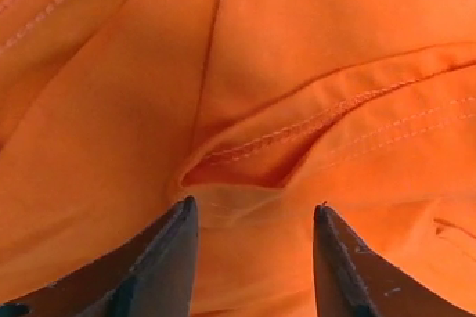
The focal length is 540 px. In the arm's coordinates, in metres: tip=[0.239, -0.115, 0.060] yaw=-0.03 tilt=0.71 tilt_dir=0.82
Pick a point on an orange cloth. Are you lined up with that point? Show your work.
Orange cloth: pixel (267, 17)
Where the gripper would land, going straight down: (223, 187)
Error right in the image ≈ 0.021 m
Error up in the image ≈ 0.049 m
Image right, in the arm's axes = (cos(yaw), sin(yaw)) = (cos(-0.03), sin(-0.03)) = (1.000, -0.030)
Image up, in the arm's axes = (-sin(yaw), cos(yaw)) = (0.030, 1.000)
Move = error right × image right + error up × image up = 0.021 × (1.000, -0.030) + 0.049 × (0.030, 1.000) = (0.022, 0.048) m
Target = tip + move = (0.239, -0.115) + (0.022, 0.048) = (0.261, -0.067) m
Length of the move = √(0.022² + 0.048²) = 0.053 m
Lined up (within 0.02 m)? 0.053 ≥ 0.02, so no
